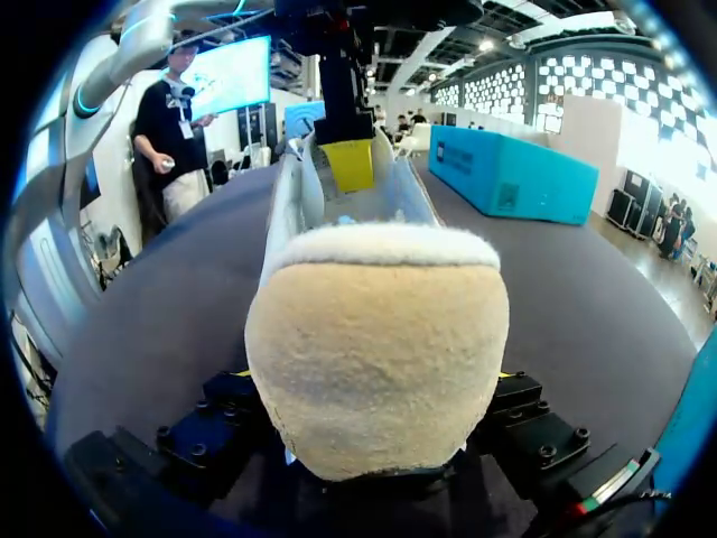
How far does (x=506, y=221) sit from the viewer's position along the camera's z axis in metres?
0.346

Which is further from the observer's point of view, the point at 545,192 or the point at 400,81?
the point at 400,81

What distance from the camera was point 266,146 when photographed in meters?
3.837

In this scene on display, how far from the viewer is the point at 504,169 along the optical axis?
0.993 feet

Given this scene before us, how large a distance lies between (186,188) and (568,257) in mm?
1286

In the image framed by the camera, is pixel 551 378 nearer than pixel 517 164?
Yes

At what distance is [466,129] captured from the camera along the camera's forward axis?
0.372 metres

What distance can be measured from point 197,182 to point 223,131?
133.23 inches

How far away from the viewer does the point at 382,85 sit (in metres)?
5.216

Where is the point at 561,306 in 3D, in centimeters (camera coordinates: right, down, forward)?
(19.0, 3.1, 18.3)

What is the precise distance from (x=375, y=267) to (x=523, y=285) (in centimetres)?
22.6

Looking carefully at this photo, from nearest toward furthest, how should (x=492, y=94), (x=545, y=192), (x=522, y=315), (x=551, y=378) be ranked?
(x=551, y=378) → (x=522, y=315) → (x=545, y=192) → (x=492, y=94)

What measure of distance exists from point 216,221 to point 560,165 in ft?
2.082

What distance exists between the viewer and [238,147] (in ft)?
11.347

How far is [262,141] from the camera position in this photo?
376.5 centimetres

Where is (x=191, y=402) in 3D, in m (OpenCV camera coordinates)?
(-0.125, 0.087, 0.107)

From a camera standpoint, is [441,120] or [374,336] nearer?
[374,336]

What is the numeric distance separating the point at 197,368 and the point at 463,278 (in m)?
0.186

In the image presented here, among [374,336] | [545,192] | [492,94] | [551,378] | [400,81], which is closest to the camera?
[374,336]

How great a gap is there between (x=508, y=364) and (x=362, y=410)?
0.455ft

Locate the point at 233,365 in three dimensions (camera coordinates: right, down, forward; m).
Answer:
(-0.100, 0.064, 0.138)

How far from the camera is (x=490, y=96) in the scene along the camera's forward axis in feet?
14.781

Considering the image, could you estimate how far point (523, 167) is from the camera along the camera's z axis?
298mm
